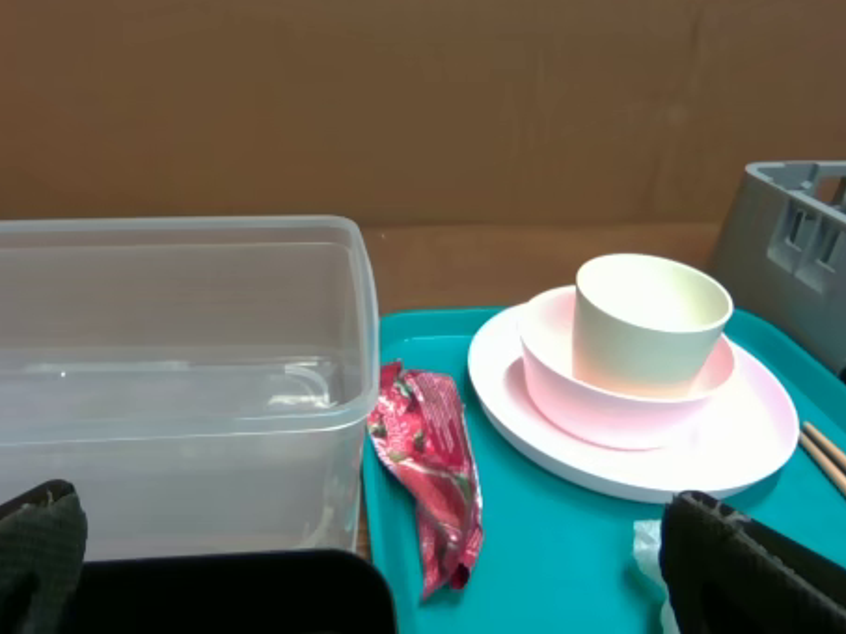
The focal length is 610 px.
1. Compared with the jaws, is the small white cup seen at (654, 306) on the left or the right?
From what I can see, right.
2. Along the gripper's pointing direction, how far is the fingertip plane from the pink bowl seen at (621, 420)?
Estimated 0.180 m.
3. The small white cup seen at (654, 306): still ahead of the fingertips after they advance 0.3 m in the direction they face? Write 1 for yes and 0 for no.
0
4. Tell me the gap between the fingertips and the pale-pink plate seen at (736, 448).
About 0.295 m straight-line.
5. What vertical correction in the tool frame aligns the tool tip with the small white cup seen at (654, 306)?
The TCP, moving up or down in the gripper's own frame to center on the small white cup seen at (654, 306), needs to go 0.070 m down.
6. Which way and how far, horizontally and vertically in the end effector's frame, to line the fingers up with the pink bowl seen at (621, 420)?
In the gripper's frame, pointing the fingers straight at the pink bowl seen at (621, 420) calls for a shift of 0.126 m right and 0.119 m down.
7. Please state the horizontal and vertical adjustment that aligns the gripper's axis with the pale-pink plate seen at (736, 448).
Aligning the claw with the pale-pink plate seen at (736, 448) in the gripper's frame takes 0.190 m right and 0.137 m down.
